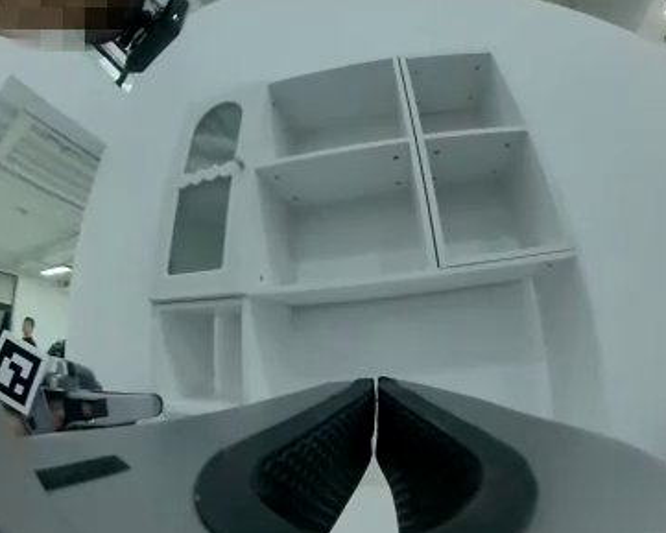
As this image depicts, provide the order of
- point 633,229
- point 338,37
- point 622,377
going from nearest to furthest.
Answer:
point 622,377 < point 633,229 < point 338,37

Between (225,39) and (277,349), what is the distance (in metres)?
1.815

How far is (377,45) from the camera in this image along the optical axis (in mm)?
998

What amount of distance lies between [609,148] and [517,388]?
83.7cm

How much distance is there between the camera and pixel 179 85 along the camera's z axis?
1.377m

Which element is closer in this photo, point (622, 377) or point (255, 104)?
point (622, 377)

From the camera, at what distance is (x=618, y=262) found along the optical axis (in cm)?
53.5

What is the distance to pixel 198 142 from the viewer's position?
0.764 metres

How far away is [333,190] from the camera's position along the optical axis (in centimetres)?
80.8

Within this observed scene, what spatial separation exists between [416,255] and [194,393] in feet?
2.458

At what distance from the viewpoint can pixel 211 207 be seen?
0.686 m

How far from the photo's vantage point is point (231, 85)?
1197 millimetres

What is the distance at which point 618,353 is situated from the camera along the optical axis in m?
0.407

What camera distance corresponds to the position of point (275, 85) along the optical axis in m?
0.762

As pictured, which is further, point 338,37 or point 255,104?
point 338,37

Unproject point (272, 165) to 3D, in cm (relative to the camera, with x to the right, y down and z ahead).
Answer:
(-15.8, -25.2, 67.6)

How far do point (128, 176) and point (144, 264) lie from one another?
1.946 feet

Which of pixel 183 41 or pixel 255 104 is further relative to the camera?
pixel 183 41

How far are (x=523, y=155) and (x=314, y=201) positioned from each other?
2.023ft

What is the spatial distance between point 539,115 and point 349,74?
2.176ft

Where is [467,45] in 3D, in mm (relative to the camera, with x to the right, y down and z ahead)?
(542, -931, 871)

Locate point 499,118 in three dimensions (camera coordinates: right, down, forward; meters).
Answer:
(0.465, -0.419, 0.638)

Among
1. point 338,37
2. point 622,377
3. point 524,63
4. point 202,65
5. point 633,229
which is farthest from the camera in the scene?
point 202,65
